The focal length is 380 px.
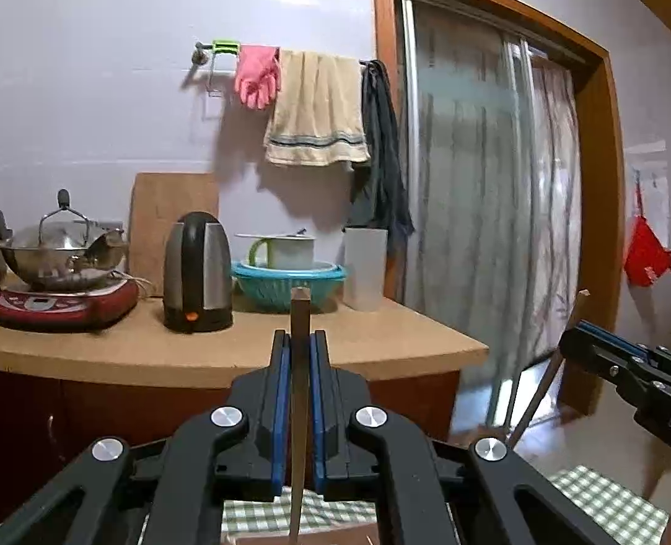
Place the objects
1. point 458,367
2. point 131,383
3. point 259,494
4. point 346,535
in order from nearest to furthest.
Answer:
point 259,494 < point 346,535 < point 131,383 < point 458,367

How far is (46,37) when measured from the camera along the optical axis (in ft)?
2.630

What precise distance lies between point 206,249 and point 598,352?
2.140 feet

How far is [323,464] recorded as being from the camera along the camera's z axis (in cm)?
7.2

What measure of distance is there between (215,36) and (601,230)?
203.4 cm

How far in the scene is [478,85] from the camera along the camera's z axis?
61.62 inches

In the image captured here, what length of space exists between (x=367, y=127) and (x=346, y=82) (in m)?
0.153

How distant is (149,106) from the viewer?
95.7cm

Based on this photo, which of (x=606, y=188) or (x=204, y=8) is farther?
(x=606, y=188)

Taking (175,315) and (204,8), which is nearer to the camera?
(175,315)

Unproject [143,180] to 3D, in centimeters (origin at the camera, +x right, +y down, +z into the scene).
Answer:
(-54.0, -25.7, 96.2)

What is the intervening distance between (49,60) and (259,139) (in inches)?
30.51

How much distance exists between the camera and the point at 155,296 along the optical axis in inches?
37.58

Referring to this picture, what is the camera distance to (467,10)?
1.333m

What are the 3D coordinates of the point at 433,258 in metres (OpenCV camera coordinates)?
(0.420, -0.057, 1.606)

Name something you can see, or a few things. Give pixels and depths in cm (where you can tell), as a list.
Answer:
- white cup (364, 267): 97.5 cm
- kettle (199, 279): 67.9 cm
- teal basin (287, 282)
- kitchen counter (176, 345): 61.7 cm
- red induction hob (64, 304): 59.3 cm
- brown chopstick (299, 406)

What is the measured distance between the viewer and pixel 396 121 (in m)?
1.096

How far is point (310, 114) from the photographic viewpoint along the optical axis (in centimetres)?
101.9
